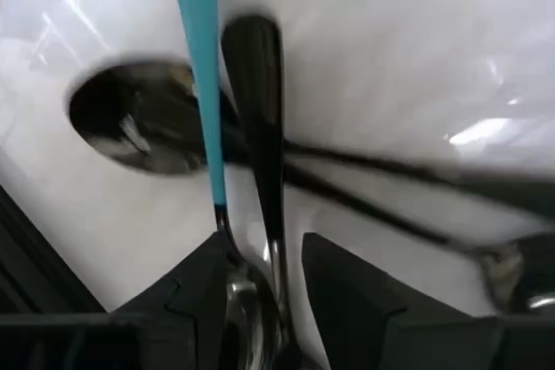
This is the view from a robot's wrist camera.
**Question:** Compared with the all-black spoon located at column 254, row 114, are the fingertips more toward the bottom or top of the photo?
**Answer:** The fingertips are nearer the bottom of the photo than the all-black spoon located at column 254, row 114.

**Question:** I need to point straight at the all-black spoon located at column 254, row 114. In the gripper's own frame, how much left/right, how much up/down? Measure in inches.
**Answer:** In the gripper's frame, pointing the fingers straight at the all-black spoon located at column 254, row 114 calls for a shift of 0.2 in to the left and 1.6 in up.

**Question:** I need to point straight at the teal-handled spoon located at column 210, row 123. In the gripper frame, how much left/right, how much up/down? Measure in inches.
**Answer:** Go 0.7 in to the left and 1.5 in up.

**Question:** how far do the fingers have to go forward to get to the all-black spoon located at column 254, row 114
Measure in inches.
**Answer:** About 0.2 in, forward only.

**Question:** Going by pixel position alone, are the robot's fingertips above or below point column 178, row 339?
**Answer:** In the photo, the robot's fingertips are above point column 178, row 339.

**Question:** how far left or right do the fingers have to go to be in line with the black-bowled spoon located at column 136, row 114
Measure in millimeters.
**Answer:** Looks like 44 mm to the left.

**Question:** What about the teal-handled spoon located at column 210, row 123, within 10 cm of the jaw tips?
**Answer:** Yes

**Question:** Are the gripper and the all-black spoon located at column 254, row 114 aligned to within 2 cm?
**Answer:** No

